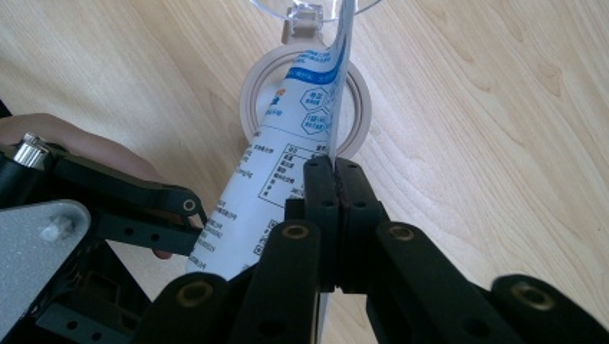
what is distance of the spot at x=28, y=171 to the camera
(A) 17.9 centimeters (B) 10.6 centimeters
B
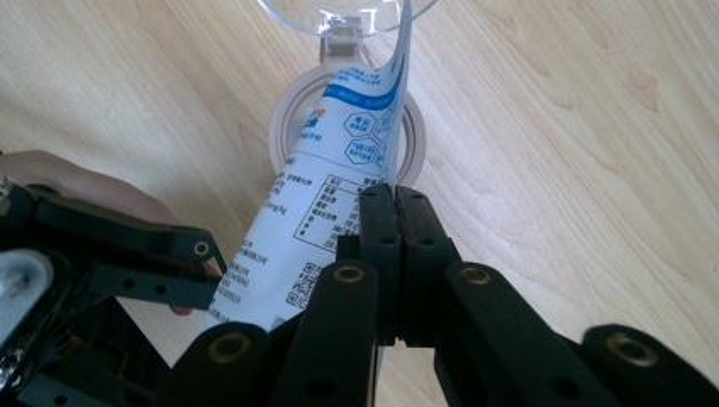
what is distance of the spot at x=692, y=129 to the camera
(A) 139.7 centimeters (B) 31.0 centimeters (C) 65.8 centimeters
B
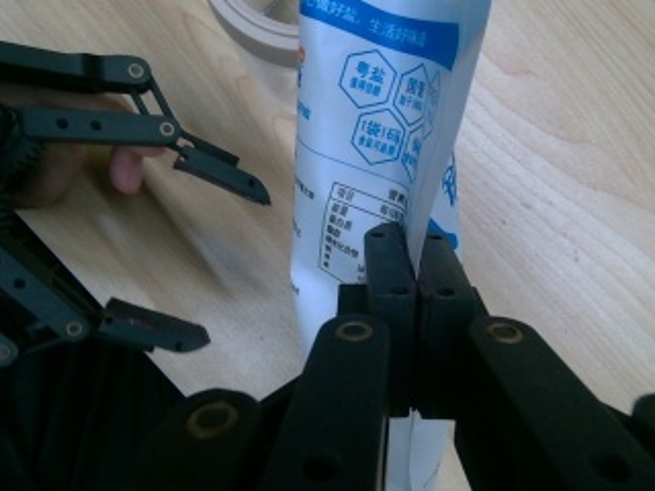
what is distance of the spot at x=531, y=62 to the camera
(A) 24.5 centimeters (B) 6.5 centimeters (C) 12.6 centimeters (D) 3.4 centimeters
A
